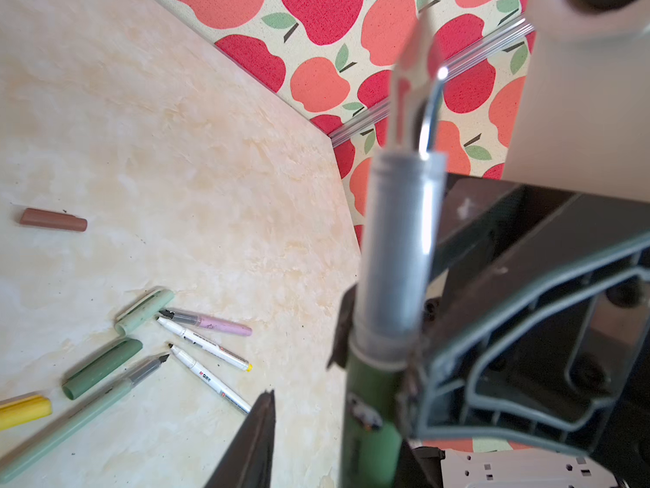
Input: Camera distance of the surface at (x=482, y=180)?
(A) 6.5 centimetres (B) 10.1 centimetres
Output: B
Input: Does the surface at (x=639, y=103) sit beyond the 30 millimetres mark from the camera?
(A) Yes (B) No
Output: A
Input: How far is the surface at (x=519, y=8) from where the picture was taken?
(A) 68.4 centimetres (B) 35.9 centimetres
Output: A
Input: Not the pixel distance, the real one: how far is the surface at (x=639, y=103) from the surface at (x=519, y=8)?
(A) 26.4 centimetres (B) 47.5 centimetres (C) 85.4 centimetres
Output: C
